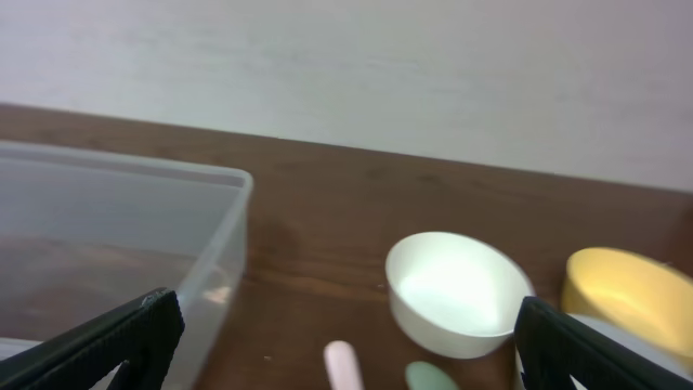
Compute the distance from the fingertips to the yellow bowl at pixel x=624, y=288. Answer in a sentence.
The fingertips are 37.9 centimeters from the yellow bowl at pixel x=624, y=288.
